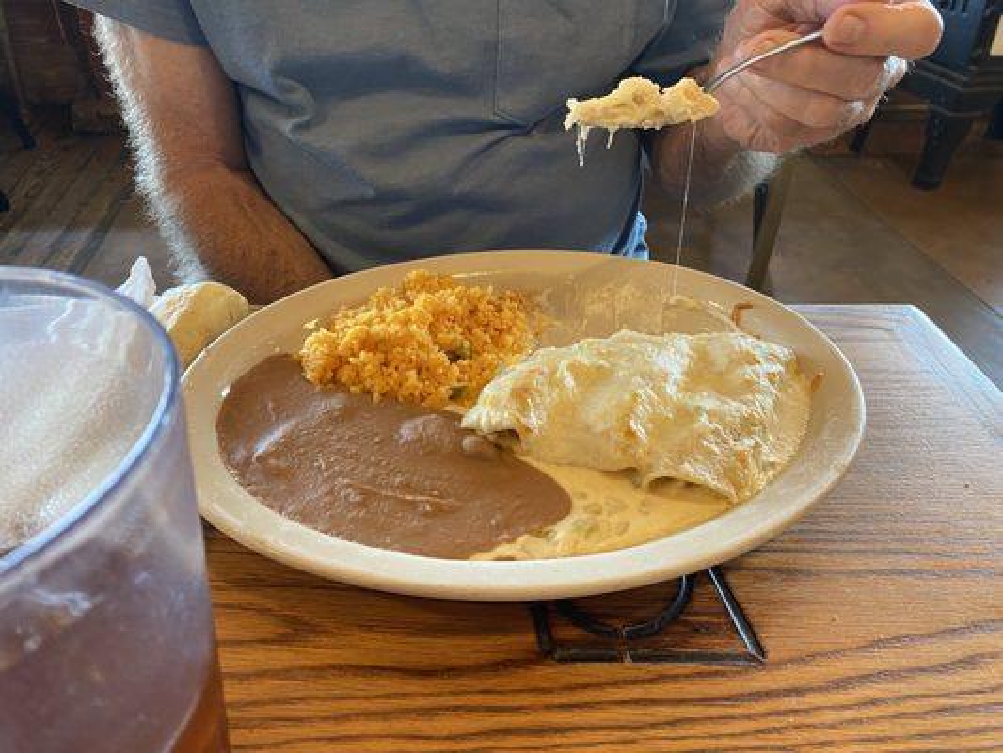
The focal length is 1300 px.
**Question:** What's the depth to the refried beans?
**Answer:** 59.5 centimeters

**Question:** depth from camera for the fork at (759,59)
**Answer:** 64.5 centimeters

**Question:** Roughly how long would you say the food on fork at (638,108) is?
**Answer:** 7.7 centimeters

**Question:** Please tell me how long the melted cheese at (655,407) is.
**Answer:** 15.5 centimeters

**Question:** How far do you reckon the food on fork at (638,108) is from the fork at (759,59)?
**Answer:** 6.6 centimeters

